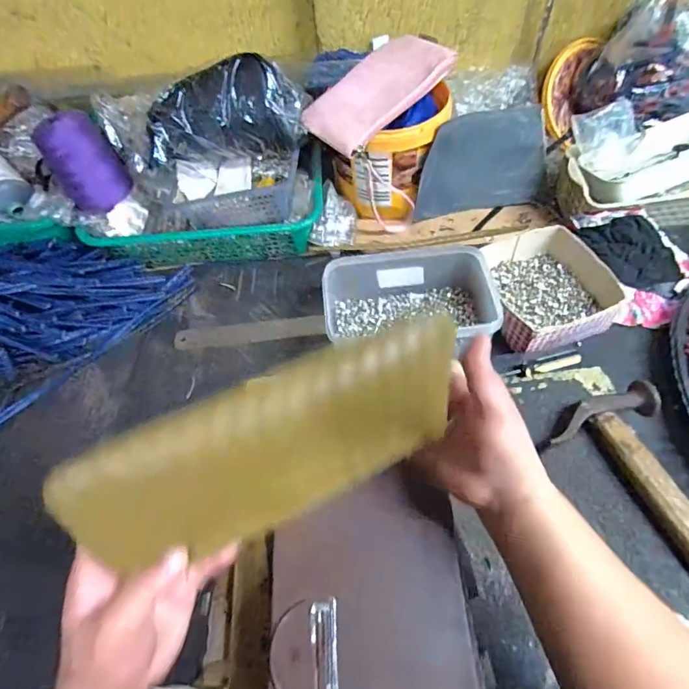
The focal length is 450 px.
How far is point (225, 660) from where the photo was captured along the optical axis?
378 mm

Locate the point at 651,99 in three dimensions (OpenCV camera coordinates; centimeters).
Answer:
(45.1, -35.9, 65.4)

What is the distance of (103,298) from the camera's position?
0.596m

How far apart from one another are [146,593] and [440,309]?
17.85 inches

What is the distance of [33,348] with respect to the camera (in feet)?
1.857

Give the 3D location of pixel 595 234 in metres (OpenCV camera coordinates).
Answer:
(0.347, -0.153, 0.617)

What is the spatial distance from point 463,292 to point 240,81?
38.2 cm

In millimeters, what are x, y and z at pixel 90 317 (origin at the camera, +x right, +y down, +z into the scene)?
(-333, -35, 584)

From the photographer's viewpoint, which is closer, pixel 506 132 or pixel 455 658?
pixel 455 658

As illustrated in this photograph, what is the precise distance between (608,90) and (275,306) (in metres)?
0.582

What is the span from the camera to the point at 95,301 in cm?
58.9

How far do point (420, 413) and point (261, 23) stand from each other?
2.292 feet

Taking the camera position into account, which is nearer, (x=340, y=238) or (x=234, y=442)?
(x=234, y=442)

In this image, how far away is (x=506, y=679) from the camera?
1.142 ft

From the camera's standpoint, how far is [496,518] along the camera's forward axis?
285 millimetres

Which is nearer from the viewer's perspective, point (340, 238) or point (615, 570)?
point (615, 570)

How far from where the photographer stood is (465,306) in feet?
1.875

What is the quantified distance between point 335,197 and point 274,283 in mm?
152

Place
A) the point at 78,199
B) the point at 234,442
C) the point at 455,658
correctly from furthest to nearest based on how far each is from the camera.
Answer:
the point at 78,199 > the point at 455,658 > the point at 234,442

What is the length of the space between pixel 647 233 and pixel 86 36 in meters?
0.889

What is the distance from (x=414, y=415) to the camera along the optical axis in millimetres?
274

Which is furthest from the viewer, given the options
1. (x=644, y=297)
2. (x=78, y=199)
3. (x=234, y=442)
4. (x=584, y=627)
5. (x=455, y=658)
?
(x=78, y=199)

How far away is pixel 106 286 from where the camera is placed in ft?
1.996
